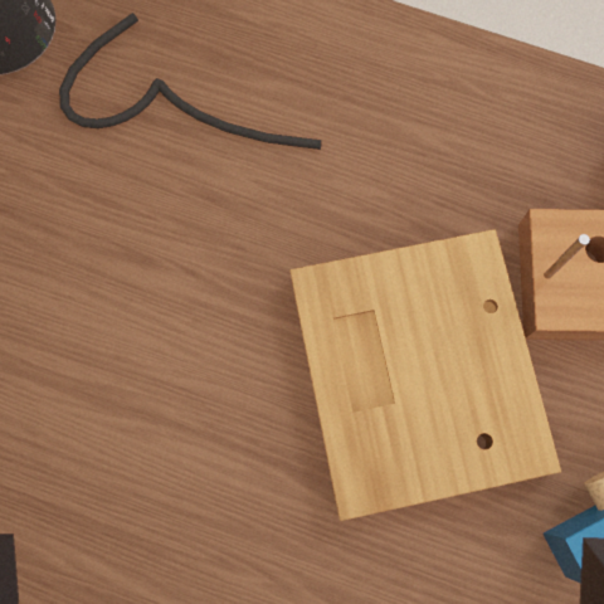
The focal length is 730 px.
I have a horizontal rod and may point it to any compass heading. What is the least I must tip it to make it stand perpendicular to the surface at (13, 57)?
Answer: Roughly 0 degrees.
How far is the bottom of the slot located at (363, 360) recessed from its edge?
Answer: Roughly 0.004 m.
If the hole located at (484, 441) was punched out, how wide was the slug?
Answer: Roughly 0.008 m.
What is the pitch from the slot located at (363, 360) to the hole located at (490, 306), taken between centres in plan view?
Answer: Roughly 0.071 m.
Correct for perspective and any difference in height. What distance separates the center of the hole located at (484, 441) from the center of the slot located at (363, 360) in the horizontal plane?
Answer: Roughly 0.072 m.
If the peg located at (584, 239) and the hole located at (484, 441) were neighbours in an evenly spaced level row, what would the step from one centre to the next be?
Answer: Roughly 0.090 m.
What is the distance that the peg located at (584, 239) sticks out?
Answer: Roughly 0.056 m.
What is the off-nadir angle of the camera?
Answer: Roughly 14 degrees.
